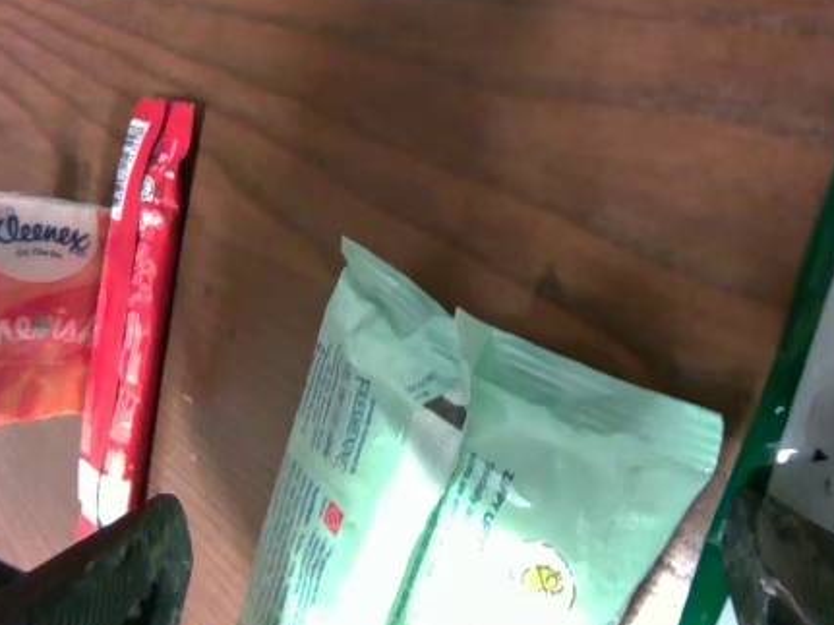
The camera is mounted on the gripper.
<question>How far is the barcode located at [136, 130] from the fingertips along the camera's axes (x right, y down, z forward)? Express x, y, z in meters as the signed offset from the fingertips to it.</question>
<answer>(-0.099, -0.095, 0.104)</answer>
